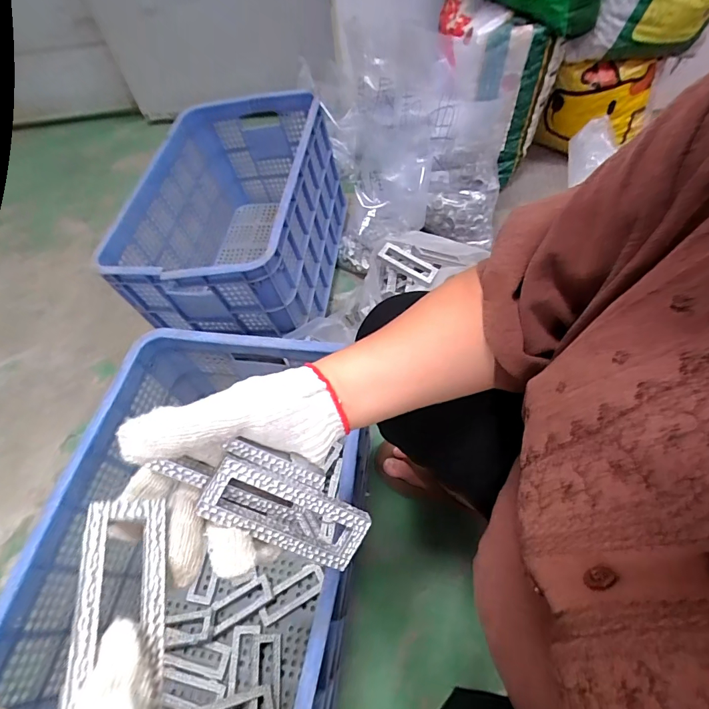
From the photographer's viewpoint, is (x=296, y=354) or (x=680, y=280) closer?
(x=680, y=280)

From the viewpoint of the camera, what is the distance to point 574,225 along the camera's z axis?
0.794 feet

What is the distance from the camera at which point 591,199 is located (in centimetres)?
23.6

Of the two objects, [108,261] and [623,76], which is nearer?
[108,261]

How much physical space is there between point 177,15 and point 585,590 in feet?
4.645

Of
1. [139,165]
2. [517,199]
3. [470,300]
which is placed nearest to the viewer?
[470,300]

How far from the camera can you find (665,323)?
0.182m

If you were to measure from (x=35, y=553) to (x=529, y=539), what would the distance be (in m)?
0.550

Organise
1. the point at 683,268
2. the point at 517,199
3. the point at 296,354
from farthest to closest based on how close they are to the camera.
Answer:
the point at 517,199, the point at 296,354, the point at 683,268

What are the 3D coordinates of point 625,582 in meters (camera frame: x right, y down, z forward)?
(0.113, 0.095, 0.172)

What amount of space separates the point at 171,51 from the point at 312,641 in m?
1.436

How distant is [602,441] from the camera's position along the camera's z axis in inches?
7.47

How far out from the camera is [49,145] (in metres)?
1.303

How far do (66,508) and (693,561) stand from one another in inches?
24.15

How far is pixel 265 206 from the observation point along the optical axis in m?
1.110

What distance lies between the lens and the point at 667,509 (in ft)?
0.543

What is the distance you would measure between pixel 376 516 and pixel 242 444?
20.06 inches

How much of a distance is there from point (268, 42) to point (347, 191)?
0.396 meters

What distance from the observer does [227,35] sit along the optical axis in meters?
1.055

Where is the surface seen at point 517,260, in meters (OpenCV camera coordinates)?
(0.111, -0.064, 0.279)

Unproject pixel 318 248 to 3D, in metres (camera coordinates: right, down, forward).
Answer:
(-0.076, -0.224, 0.871)

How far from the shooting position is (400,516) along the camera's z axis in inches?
27.90

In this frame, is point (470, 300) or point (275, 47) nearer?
point (470, 300)
